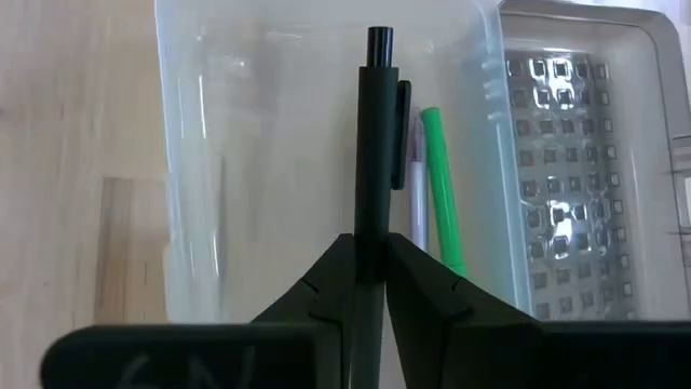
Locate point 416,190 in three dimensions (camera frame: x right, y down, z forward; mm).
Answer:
(34, -1, 166)

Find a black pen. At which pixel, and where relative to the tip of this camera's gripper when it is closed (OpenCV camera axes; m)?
[374, 151], offset (-0.002, -0.030, -0.009)

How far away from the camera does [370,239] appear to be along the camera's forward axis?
101 mm

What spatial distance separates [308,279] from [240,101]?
0.10 meters

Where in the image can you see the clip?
(402, 108)

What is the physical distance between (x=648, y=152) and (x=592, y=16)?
0.09m

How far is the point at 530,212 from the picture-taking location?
0.20 metres

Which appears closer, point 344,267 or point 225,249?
point 344,267

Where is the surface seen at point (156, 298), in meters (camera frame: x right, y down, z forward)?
(-0.075, 0.042, 0.140)

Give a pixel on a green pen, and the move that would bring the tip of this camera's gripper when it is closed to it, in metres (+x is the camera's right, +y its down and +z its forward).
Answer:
[442,195], offset (0.036, -0.018, 0.056)

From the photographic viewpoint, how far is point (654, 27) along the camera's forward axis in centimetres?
20.1

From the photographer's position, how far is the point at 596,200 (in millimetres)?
209

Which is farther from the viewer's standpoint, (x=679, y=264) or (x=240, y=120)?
(x=679, y=264)

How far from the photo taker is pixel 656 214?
211 mm

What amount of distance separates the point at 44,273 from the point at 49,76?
0.07m

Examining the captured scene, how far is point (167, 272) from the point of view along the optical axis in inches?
5.58

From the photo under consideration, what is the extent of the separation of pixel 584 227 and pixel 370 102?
177 millimetres

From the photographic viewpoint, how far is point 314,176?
0.530ft

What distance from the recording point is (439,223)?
6.54 inches

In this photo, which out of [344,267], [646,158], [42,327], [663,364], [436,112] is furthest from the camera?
[646,158]
